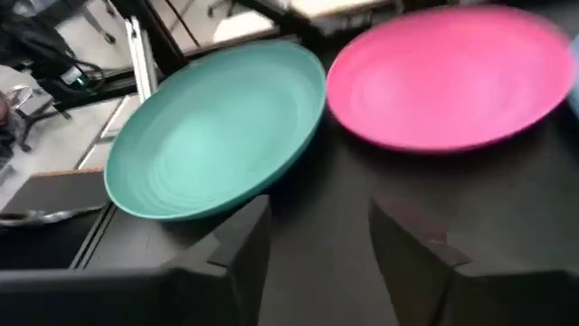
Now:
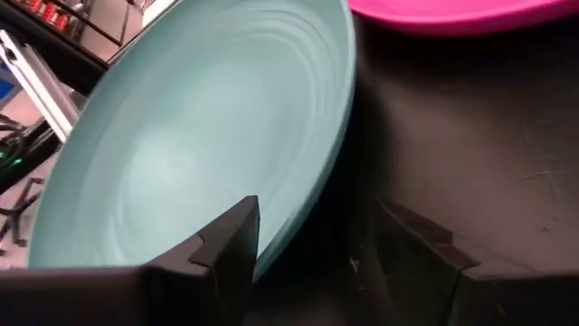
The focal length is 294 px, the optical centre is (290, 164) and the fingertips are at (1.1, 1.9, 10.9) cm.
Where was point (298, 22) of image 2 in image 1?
[307, 88]
